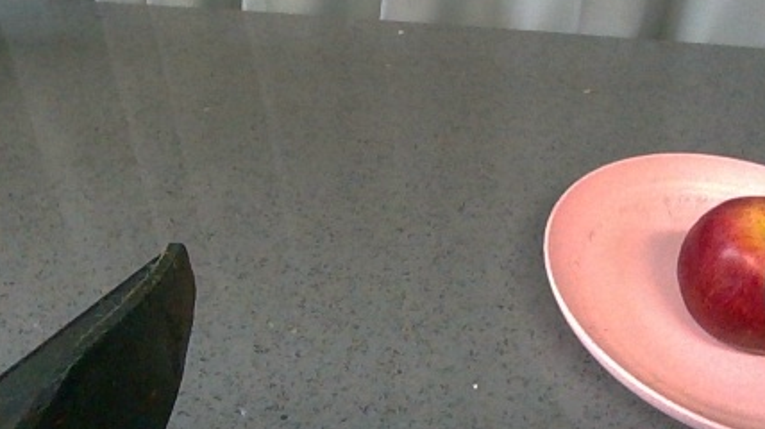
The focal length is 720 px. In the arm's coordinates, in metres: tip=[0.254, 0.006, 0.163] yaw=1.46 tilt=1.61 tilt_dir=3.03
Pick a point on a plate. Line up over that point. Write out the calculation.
Plate: at (615, 258)
Where the gripper would land: below the image
Offset right in the image: about 0.127 m
Offset up in the image: about 0.275 m
Image right, in the arm's axes = (cos(yaw), sin(yaw)) = (cos(1.46), sin(1.46)) = (0.111, 0.994)
Image up, in the arm's axes = (-sin(yaw), cos(yaw)) = (-0.994, 0.111)
Move = offset right * image right + offset up * image up = 0.127 * (0.111, 0.994) + 0.275 * (-0.994, 0.111) = (-0.259, 0.157) m
Target = tip + move = (0.254, 0.006) + (-0.259, 0.157) = (-0.005, 0.163) m
Length of the move = sqrt((-0.259)^2 + 0.157^2) = 0.303 m
Lined up to begin with (within 0.02 m)? 0.303 >= 0.02, so no
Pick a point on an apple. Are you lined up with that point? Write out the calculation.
Apple: at (740, 258)
Where the gripper would land: below the image
Offset right in the image: about 0.165 m
Offset up in the image: about 0.207 m
Image right, in the arm's axes = (cos(yaw), sin(yaw)) = (cos(1.46), sin(1.46)) = (0.111, 0.994)
Image up, in the arm's axes = (-sin(yaw), cos(yaw)) = (-0.994, 0.111)
Move = offset right * image right + offset up * image up = 0.165 * (0.111, 0.994) + 0.207 * (-0.994, 0.111) = (-0.187, 0.187) m
Target = tip + move = (0.254, 0.006) + (-0.187, 0.187) = (0.067, 0.193) m
Length of the move = sqrt((-0.187)^2 + 0.187^2) = 0.264 m
Lined up (within 0.02 m)? 0.264 >= 0.02, so no
